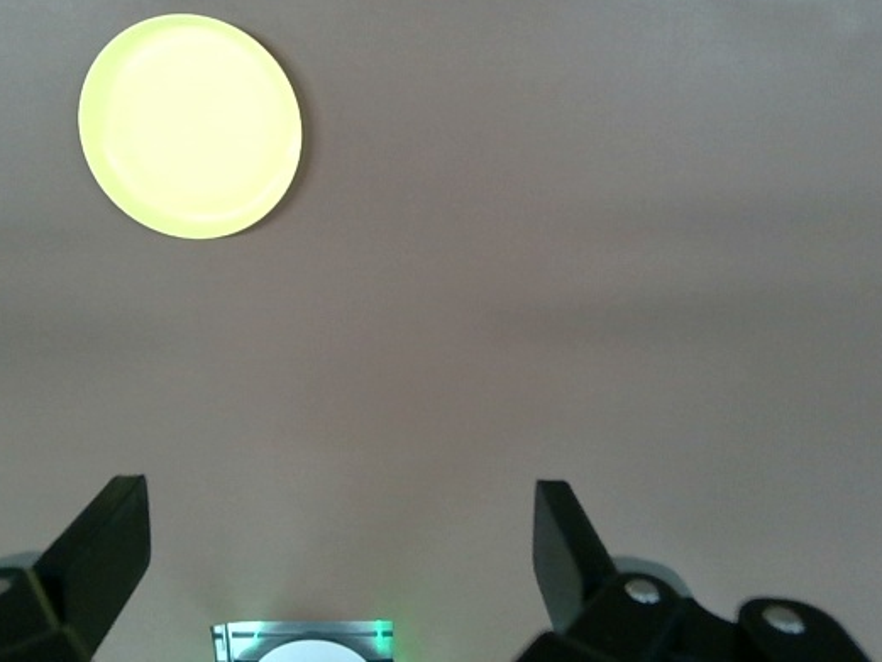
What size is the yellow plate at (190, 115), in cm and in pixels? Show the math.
Real span ~ 18.5 cm
Opposite edges: (189, 16), (189, 237)
Span in pixels = 237 - 16 = 221 px
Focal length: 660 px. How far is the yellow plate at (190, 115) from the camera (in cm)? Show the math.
Depth = focal length * real span / span in pixels = 660 * 18.5 / 221 = 55.2 cm
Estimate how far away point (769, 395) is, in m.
0.634
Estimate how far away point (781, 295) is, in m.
0.606
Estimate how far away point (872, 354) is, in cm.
62.3
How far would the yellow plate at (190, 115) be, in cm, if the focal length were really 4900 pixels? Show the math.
Depth = focal length * real span / span in pixels = 4900 * 18.5 / 221 = 410.2 cm
